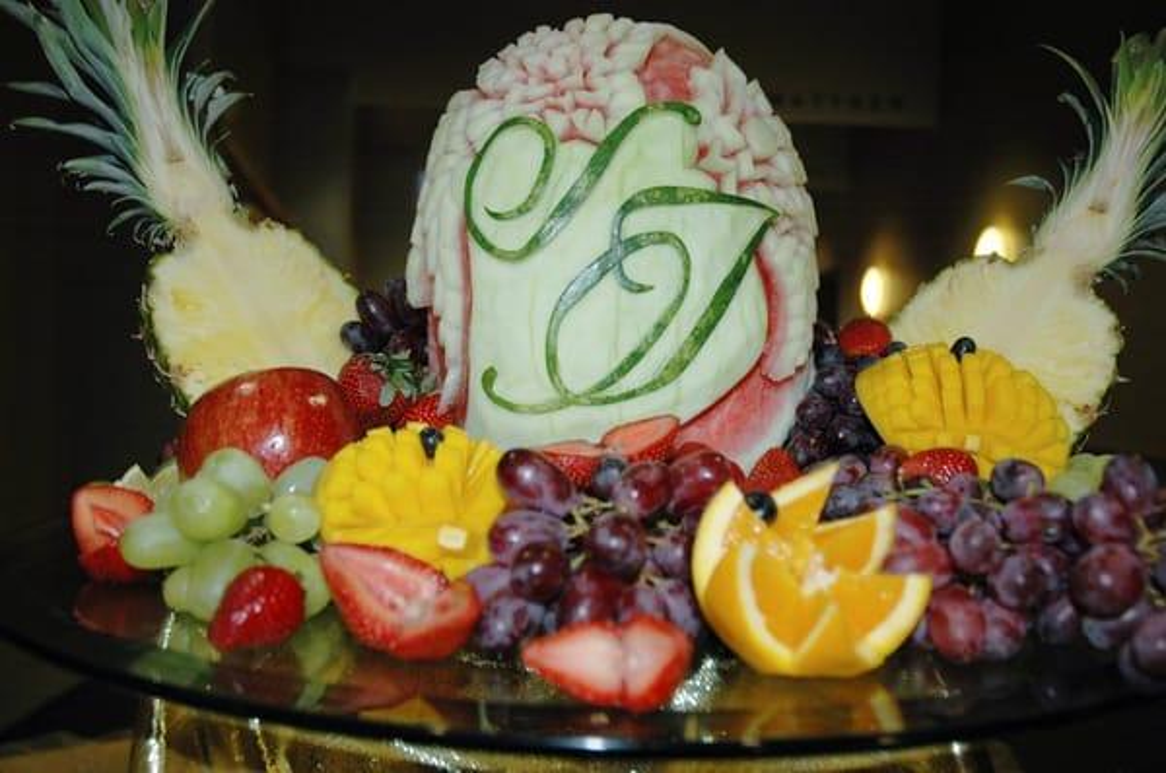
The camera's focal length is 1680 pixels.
Is the breadth of the orange wedge located at 803,583 smaller than 3.1 cm?
[A] Yes
[B] No
=> [B]
From the camera, how far is the red apple located at 269,420?
[A] 78 cm
[B] 312 cm
[C] 39 cm
[D] 156 cm
=> [A]
Among the green grape located at 216,573 and the strawberry located at 613,661, which one is larger lengthwise?
[A] the strawberry
[B] the green grape
=> [A]
Which has more distance from the camera: the strawberry located at 613,661 or the green grape located at 216,573?
[A] the strawberry
[B] the green grape
=> [B]
What's the camera's distance to the orange wedge located at 803,583?
[A] 77 cm
[B] 55 cm
=> [B]
From end to end, how long is the red apple located at 269,420?
[A] 8 cm
[B] 15 cm
=> [A]
